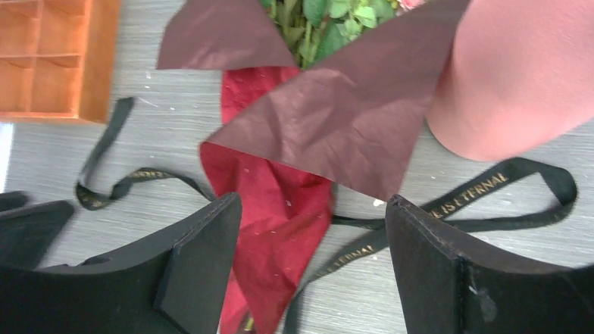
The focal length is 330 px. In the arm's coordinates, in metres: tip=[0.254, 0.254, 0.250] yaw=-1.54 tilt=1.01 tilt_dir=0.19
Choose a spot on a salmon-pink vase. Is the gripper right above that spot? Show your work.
Salmon-pink vase: pixel (545, 66)
Going straight down, the gripper lands at: (364, 200)
Error right in the image ~ 0.103 m
Error up in the image ~ 0.058 m
Image right, in the arm's axes = (cos(yaw), sin(yaw)) = (cos(-1.54), sin(-1.54)) = (0.031, -1.000)
Image up, in the arm's axes = (-sin(yaw), cos(yaw)) = (1.000, 0.031)
Move = error right * image right + error up * image up = 0.103 * (0.031, -1.000) + 0.058 * (1.000, 0.031) = (0.061, -0.101) m
Target = tip + move = (0.254, 0.254) + (0.061, -0.101) = (0.315, 0.153) m
Distance to move = sqrt(0.061**2 + (-0.101)**2) = 0.118 m
Lined up (within 0.02 m)? 0.118 >= 0.02, so no
